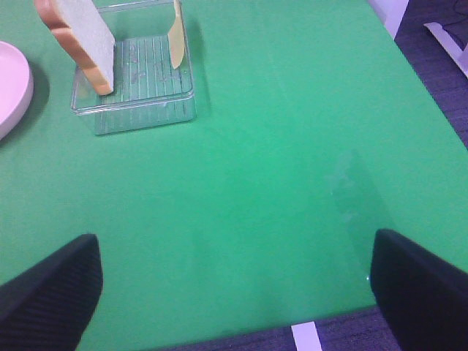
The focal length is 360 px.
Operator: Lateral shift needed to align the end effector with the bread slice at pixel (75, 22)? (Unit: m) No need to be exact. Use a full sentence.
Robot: The left/right gap between the gripper fingers and the bread slice at pixel (75, 22) measures 0.16 meters to the left.
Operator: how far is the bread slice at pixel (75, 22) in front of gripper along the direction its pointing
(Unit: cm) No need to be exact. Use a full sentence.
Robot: The remaining forward travel before the fingers are even with the bread slice at pixel (75, 22) is 32 centimeters.
